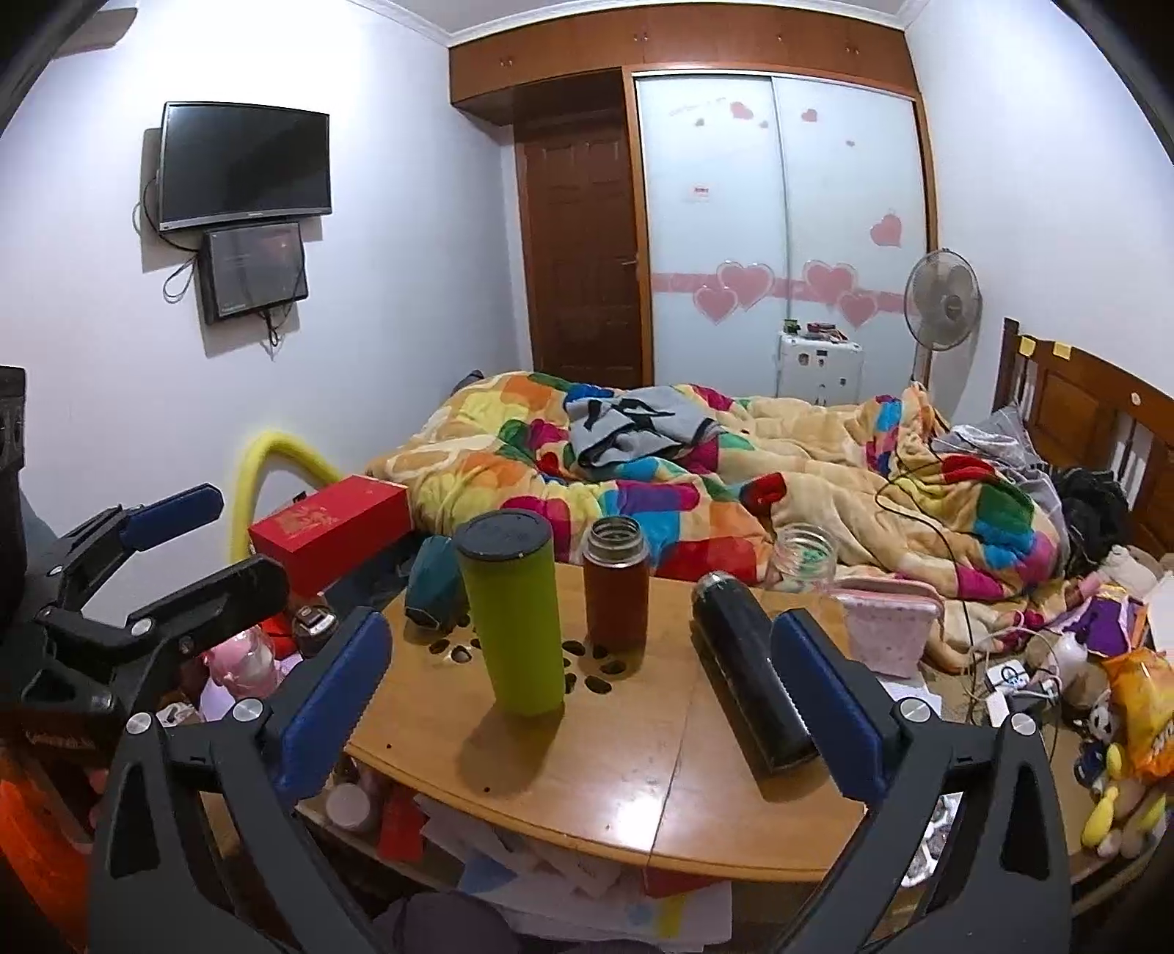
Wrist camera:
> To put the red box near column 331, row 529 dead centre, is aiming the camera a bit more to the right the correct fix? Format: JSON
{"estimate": "no"}
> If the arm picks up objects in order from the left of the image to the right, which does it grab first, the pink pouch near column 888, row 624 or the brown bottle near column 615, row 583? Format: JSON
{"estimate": "the brown bottle"}
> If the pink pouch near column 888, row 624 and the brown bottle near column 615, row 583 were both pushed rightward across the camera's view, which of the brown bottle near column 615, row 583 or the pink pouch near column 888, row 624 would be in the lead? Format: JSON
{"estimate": "the pink pouch"}
